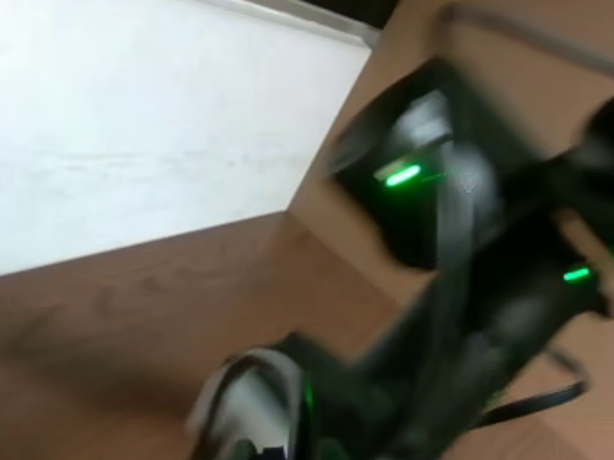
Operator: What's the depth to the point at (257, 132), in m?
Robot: Approximately 0.92 m.
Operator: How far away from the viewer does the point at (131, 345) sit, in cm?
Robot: Approximately 67 cm.
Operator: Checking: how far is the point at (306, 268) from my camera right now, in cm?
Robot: Approximately 106 cm.
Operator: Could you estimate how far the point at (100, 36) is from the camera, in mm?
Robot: Approximately 572 mm.
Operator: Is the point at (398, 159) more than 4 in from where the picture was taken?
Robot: Yes.
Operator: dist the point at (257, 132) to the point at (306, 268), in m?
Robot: Approximately 0.27 m.
